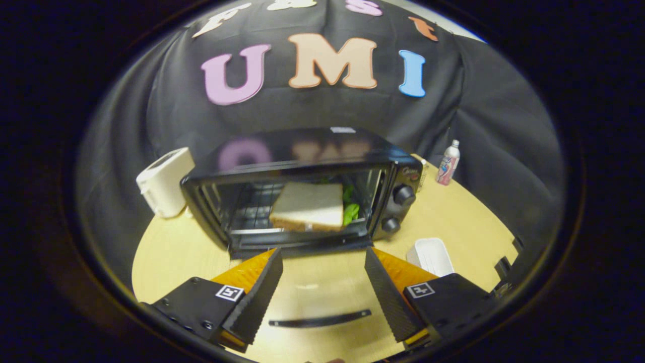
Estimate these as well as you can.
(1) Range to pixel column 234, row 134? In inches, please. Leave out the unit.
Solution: 22.5
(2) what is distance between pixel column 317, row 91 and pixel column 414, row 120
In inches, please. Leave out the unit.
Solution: 18.8
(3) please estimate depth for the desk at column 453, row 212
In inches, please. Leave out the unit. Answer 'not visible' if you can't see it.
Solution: 14.4
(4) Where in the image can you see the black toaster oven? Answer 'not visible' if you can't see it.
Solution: column 302, row 156
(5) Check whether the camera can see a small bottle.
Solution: yes
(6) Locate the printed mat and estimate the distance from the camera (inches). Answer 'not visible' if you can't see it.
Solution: not visible
